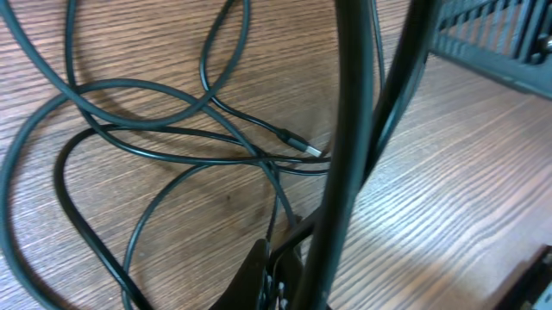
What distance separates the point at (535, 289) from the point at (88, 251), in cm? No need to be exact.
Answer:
Around 49 centimetres, point to point.
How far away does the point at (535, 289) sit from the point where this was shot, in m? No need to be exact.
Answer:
0.35 metres.
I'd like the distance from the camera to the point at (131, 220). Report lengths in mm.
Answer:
I'd estimate 149 millimetres.
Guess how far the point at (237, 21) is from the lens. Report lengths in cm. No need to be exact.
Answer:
That's 17 centimetres.
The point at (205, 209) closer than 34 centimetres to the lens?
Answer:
Yes.
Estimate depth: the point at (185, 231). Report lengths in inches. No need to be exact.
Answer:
That's 6 inches.
